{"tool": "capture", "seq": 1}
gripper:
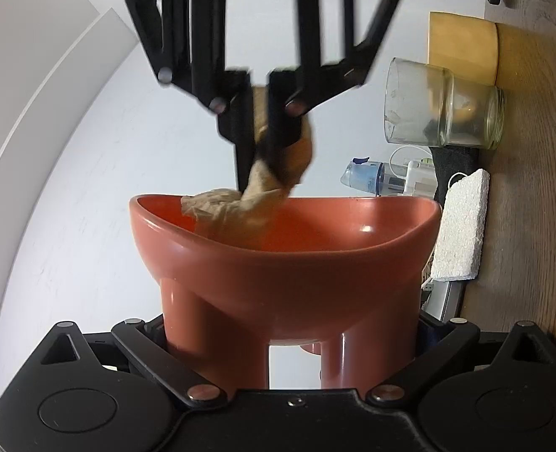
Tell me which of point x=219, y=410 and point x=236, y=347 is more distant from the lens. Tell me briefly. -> point x=236, y=347
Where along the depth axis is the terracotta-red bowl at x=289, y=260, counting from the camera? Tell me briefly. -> 7.6 centimetres from the camera.
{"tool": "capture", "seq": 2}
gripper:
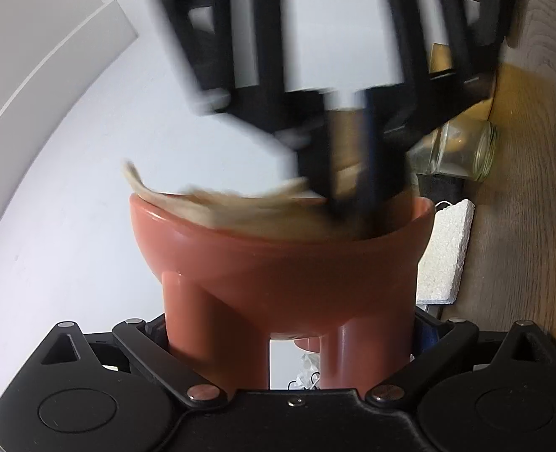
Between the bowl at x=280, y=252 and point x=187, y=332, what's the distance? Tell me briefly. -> Around 4.1 centimetres.
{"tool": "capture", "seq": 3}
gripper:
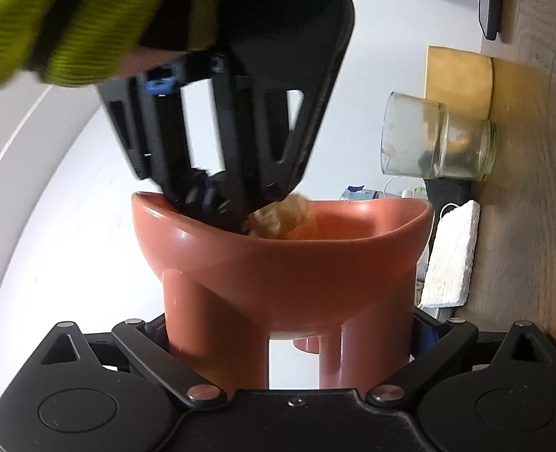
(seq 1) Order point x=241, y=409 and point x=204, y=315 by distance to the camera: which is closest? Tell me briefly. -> Point x=241, y=409.
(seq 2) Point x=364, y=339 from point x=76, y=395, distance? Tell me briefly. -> 8.5 centimetres or so.
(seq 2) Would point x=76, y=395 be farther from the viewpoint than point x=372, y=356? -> no
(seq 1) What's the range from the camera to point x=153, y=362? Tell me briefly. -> About 7.3 centimetres.
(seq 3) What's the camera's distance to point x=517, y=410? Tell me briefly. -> Approximately 4.4 centimetres.
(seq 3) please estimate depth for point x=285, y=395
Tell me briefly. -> Approximately 6.4 centimetres.
